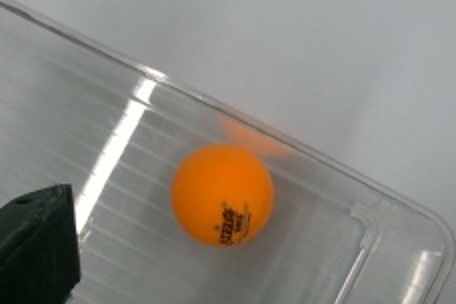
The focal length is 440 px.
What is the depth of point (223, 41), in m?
0.206
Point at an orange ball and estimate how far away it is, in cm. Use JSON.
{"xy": [223, 193], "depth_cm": 15.6}
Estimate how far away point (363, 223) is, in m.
0.198
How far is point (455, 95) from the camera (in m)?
0.197
